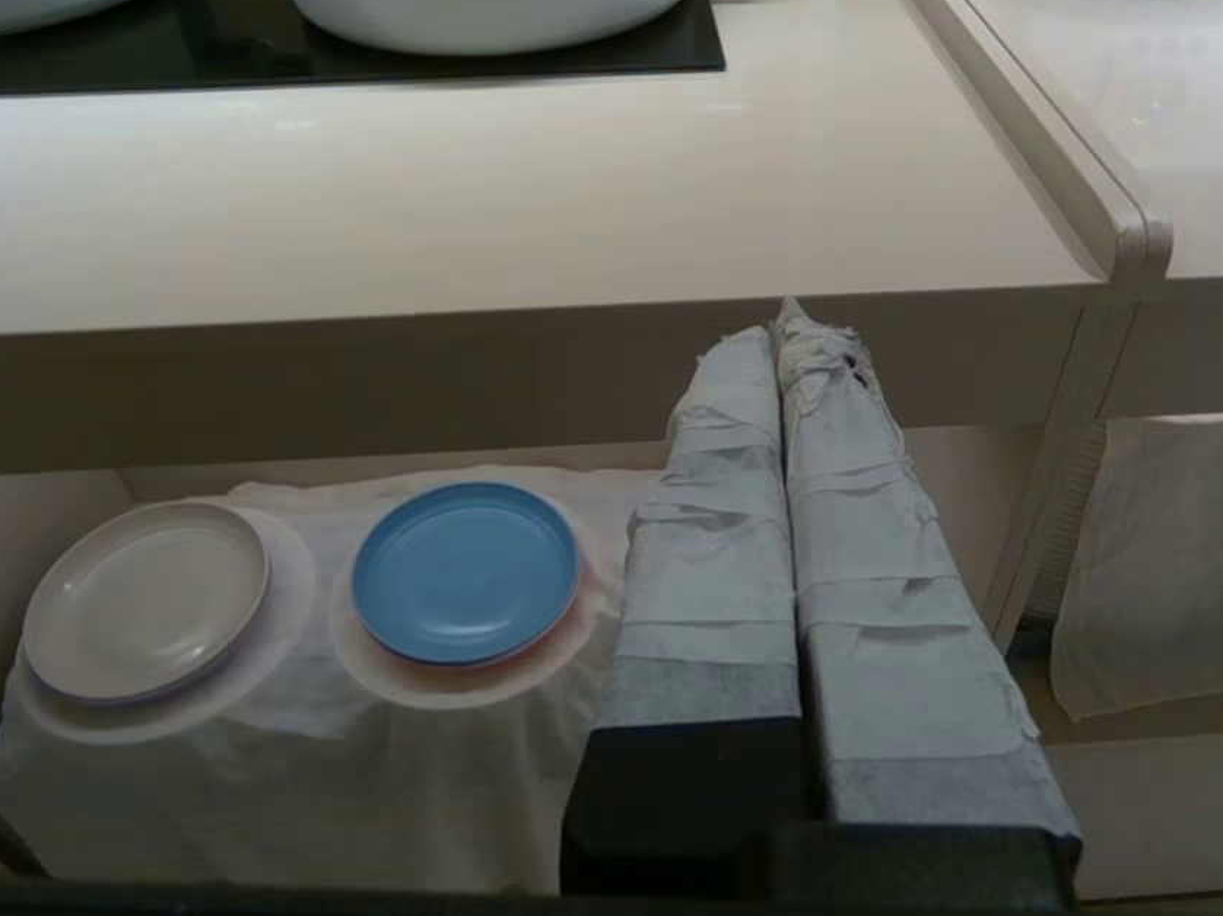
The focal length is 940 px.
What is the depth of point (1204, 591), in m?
0.81
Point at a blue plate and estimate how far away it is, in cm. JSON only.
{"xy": [464, 575], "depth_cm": 83.3}
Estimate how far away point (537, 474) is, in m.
0.94
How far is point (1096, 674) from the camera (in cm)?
82.9
